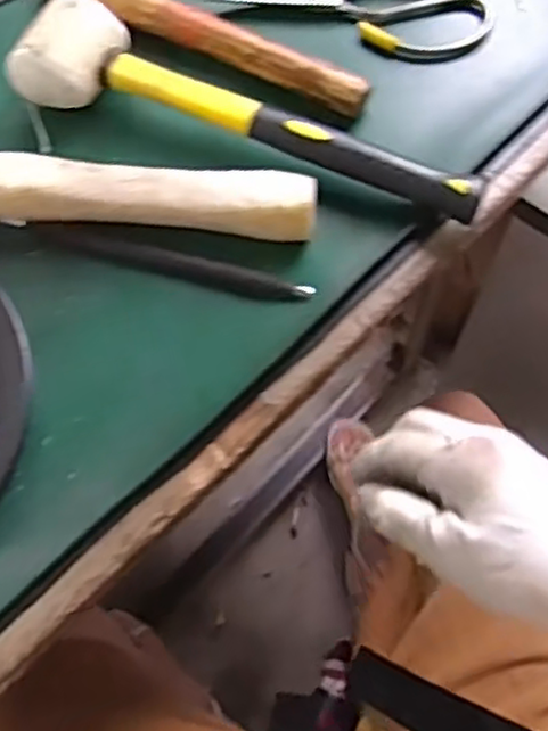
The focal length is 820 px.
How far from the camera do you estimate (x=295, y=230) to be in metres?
0.44

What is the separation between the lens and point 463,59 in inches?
20.16

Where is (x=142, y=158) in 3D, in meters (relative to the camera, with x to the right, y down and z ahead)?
(-0.078, -0.125, 0.487)

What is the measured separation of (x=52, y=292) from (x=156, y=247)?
0.06m

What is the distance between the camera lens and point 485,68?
0.51 metres

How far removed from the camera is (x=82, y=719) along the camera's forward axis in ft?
2.00

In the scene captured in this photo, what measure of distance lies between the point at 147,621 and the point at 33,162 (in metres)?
0.81

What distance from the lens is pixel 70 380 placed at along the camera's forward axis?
0.44m

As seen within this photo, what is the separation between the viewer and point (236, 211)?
0.44m

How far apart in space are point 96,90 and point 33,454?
8.47 inches

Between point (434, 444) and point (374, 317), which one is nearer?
point (434, 444)

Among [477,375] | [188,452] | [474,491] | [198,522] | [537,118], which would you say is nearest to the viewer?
[474,491]

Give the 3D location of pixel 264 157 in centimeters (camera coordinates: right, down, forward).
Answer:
(-0.5, -12.2, 46.7)

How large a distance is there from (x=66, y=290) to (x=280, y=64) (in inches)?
7.34

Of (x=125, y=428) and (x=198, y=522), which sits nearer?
(x=125, y=428)

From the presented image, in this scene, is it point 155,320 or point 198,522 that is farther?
point 198,522

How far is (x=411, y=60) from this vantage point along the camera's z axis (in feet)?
1.68

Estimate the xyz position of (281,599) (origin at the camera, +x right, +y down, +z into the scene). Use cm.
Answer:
(1.4, 32.1, 119.6)

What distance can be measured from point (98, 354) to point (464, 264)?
2.582 feet

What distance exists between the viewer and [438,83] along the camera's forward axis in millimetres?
505

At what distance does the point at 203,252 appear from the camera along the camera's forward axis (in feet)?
1.51

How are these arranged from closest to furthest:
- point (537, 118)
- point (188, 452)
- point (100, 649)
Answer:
point (188, 452)
point (537, 118)
point (100, 649)

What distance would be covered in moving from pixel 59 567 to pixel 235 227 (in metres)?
0.19
